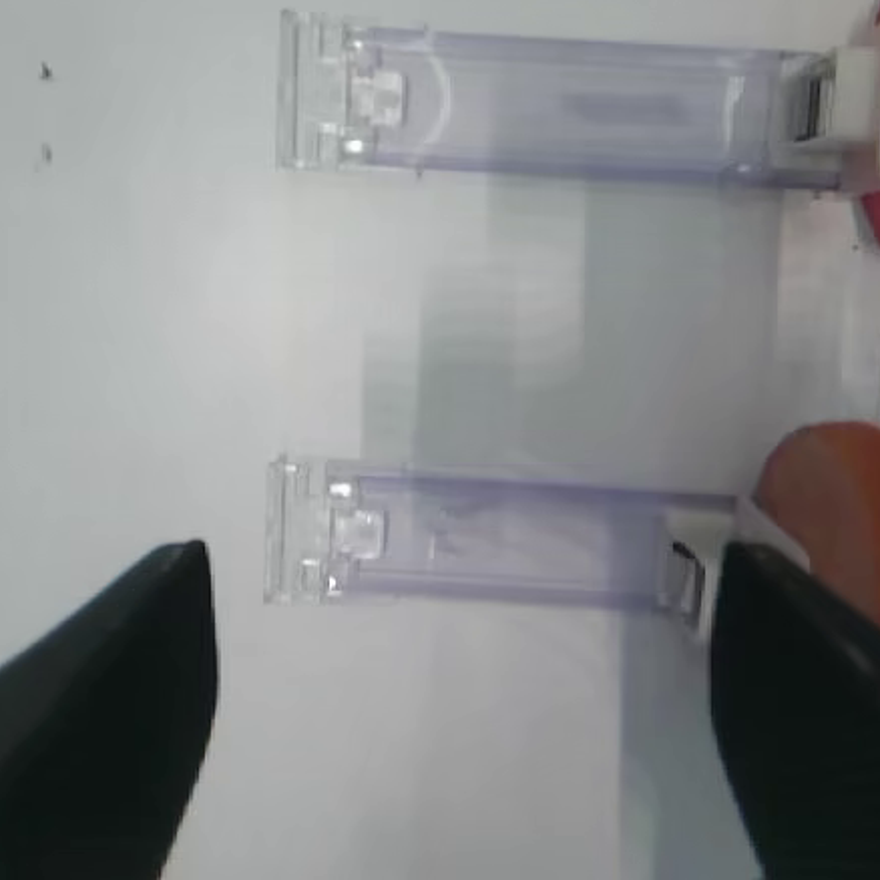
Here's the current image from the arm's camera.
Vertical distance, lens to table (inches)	10.4
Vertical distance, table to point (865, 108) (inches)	1.7
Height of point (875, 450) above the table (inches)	2.5
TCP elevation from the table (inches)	5.8
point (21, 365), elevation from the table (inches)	0.0
